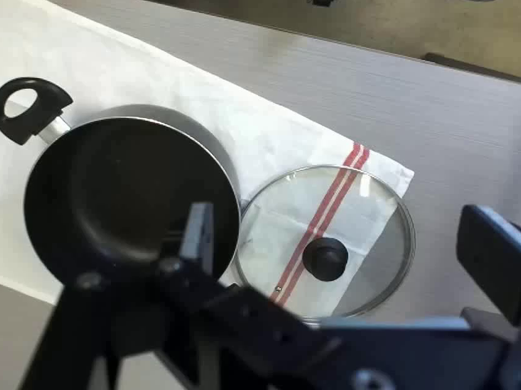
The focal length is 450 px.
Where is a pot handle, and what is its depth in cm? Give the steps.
Position in the image: (23, 125)
Edges: (0, 131), (50, 81)
Size in the image = √((50 - 0)² + (131 - 81)²) = 71 px
Actual size ≈ 7.6 cm
Distance from the camera = focal length × actual size / size in the image = 450 × 7.6 / 71 = 48.2 cm
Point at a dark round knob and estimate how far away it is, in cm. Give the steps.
Position in the image: (325, 254)
Edges: (310, 242), (341, 274)
Size in the image = √((341 - 310)² + (274 - 242)²) = 45 px
Actual size ≈ 5.8 cm
Distance from the camera = focal length × actual size / size in the image = 450 × 5.8 / 45 = 58.0 cm
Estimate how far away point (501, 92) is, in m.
0.549
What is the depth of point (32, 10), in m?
0.551
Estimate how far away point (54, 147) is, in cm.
51.3
